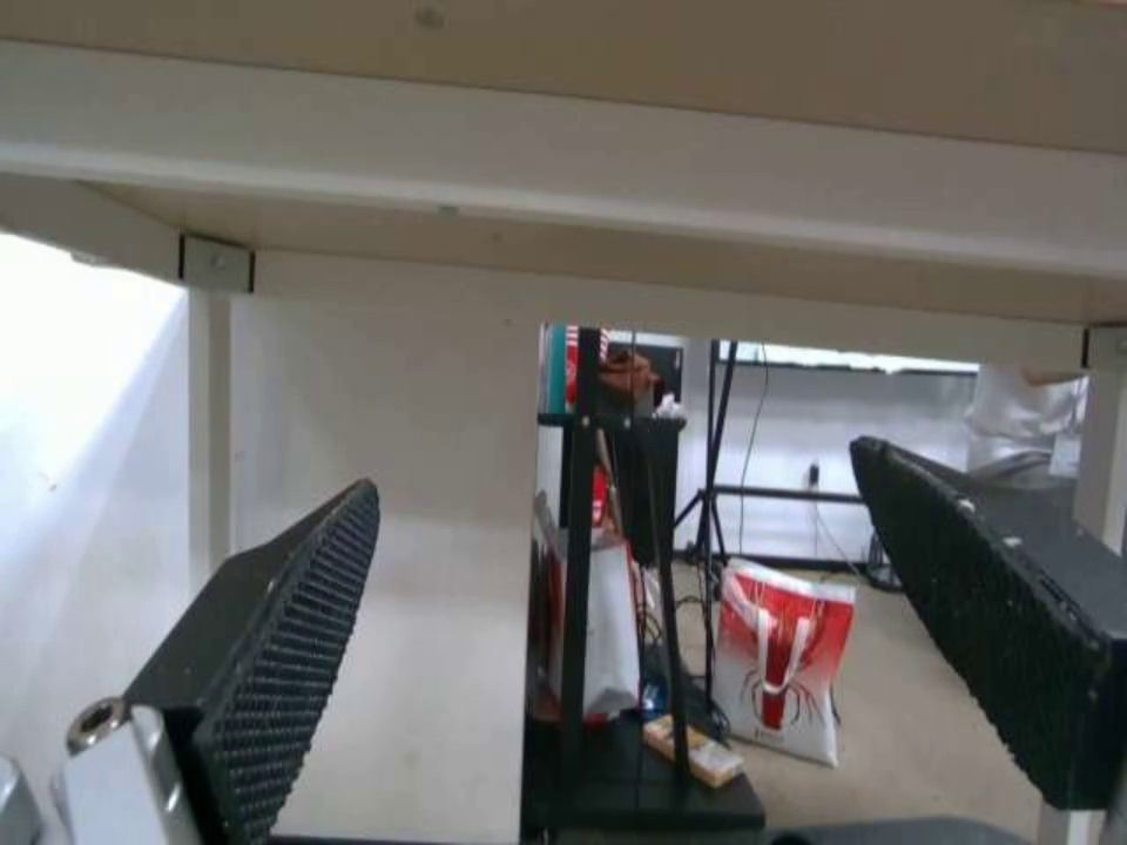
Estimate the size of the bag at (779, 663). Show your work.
Physical size ≈ 26.6 cm
Endpoints: (716, 657), (837, 669)
Apparent size = √((837 − 716)² + (669 − 657)²) = 122 px
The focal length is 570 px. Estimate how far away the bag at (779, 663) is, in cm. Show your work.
Distance = focal length × physical size ÷ apparent size = 570 × 26.6 ÷ 122 = 124.3 cm
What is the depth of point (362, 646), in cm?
85.6
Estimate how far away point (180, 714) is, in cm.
6.6
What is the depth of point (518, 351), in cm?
84.7
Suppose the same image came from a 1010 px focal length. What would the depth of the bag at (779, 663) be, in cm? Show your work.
Distance = focal length × physical size ÷ apparent size = 1010 × 26.6 ÷ 122 = 220.2 cm
